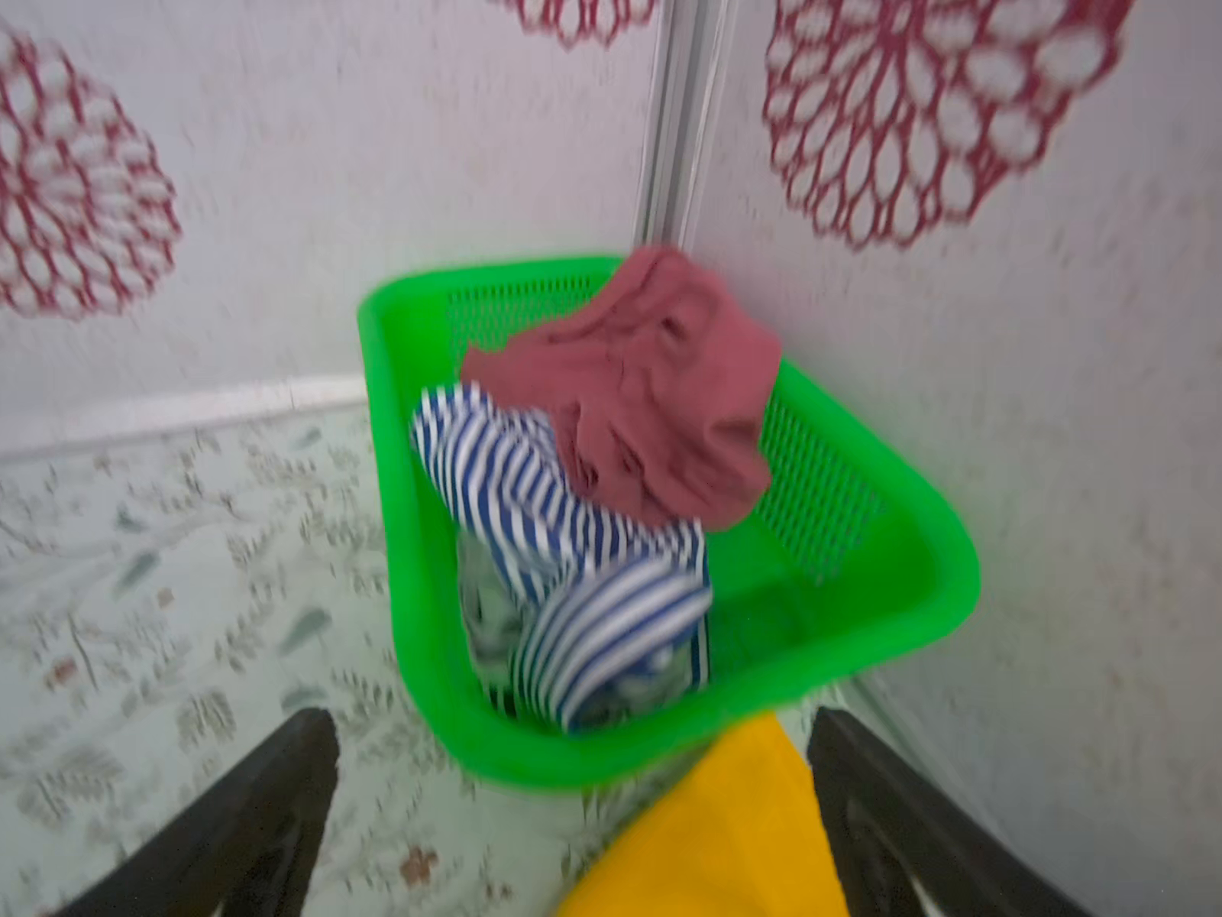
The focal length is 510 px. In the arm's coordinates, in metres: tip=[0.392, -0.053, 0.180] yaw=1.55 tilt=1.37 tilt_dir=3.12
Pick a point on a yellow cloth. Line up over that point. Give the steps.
Yellow cloth: at (721, 834)
Where the gripper would land: below the image
Gap right in the image: about 0.068 m
Gap up in the image: about 0.036 m
Image right, in the arm's axes = (cos(yaw), sin(yaw)) = (cos(1.55), sin(1.55)) = (0.021, 1.000)
Image up, in the arm's axes = (-sin(yaw), cos(yaw)) = (-1.000, 0.021)
Move = gap right * image right + gap up * image up = 0.068 * (0.021, 1.000) + 0.036 * (-1.000, 0.021) = (-0.035, 0.069) m
New position = tip + move = (0.392, -0.053) + (-0.035, 0.069) = (0.357, 0.016) m
Distance to move = sqrt((-0.035)^2 + 0.069^2) = 0.077 m
Lined up already (within 0.02 m)? 0.077 >= 0.02, so no
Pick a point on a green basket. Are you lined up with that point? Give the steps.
Green basket: at (392, 476)
Where the gripper would land: below the image
Gap right in the image: about -0.087 m
Gap up in the image: about 0.142 m
Image right, in the arm's axes = (cos(yaw), sin(yaw)) = (cos(1.55), sin(1.55)) = (0.021, 1.000)
Image up, in the arm's axes = (-sin(yaw), cos(yaw)) = (-1.000, 0.021)
Move = gap right * image right + gap up * image up = -0.087 * (0.021, 1.000) + 0.142 * (-1.000, 0.021) = (-0.144, -0.084) m
New position = tip + move = (0.392, -0.053) + (-0.144, -0.084) = (0.248, -0.137) m
Distance to move = sqrt((-0.144)^2 + (-0.084)^2) = 0.167 m
Lined up (within 0.02 m)? 0.167 >= 0.02, so no
